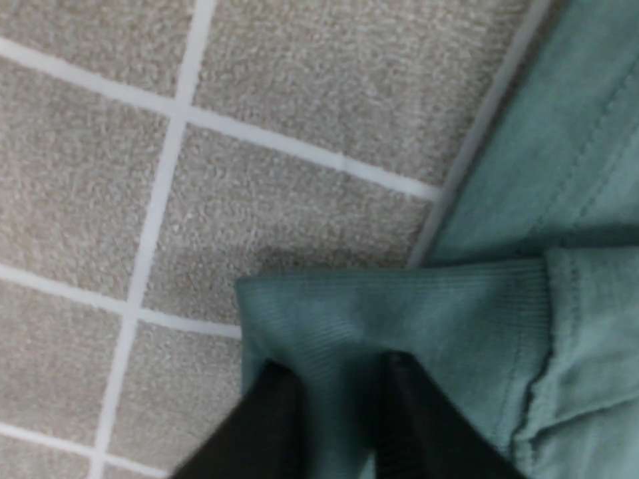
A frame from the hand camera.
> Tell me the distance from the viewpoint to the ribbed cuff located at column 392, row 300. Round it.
4in.
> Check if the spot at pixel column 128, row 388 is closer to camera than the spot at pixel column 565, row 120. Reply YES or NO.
NO.
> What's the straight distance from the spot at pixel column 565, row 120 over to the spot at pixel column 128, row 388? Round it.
4in.
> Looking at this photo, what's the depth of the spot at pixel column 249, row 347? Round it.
4in.
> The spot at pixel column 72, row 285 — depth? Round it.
5in.
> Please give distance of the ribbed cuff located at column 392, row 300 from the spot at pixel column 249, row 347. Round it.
1in.
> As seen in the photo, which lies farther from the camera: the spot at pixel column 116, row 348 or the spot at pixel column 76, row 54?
The spot at pixel column 116, row 348.
